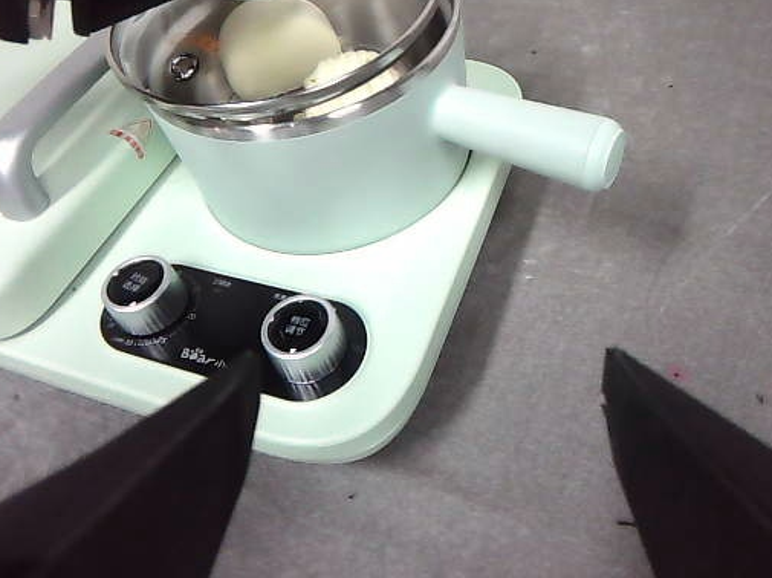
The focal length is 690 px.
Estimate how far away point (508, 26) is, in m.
0.541
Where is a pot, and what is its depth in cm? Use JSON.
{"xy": [329, 165], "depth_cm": 29.6}
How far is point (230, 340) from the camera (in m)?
0.311
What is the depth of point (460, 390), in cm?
34.1
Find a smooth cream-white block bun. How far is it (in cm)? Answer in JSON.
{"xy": [274, 38], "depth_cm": 35.7}
